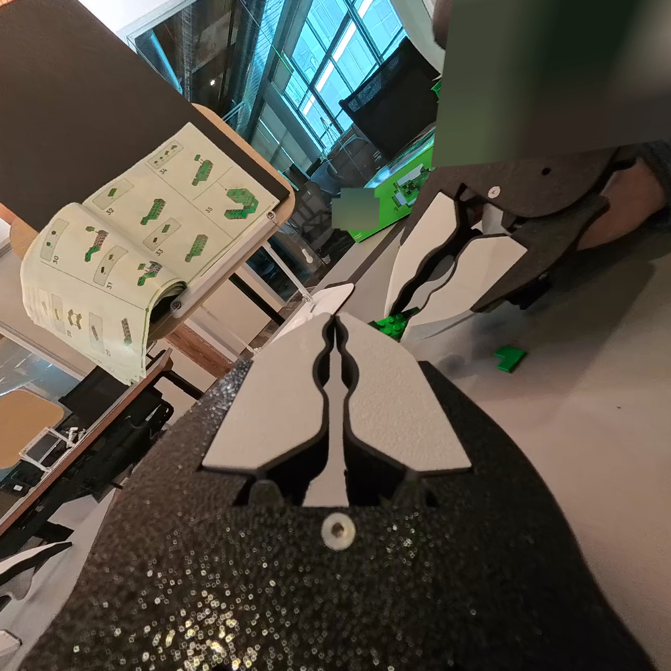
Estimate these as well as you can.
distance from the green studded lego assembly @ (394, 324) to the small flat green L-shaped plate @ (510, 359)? That's roughly 7.5 cm.
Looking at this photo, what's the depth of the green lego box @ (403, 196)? About 50.8 cm from the camera.
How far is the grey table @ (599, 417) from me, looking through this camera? Its depth is about 12.5 cm.
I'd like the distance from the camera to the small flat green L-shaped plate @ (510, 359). Roughly 17.3 cm.
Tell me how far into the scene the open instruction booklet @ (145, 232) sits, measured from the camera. Its depth is about 38.9 cm.
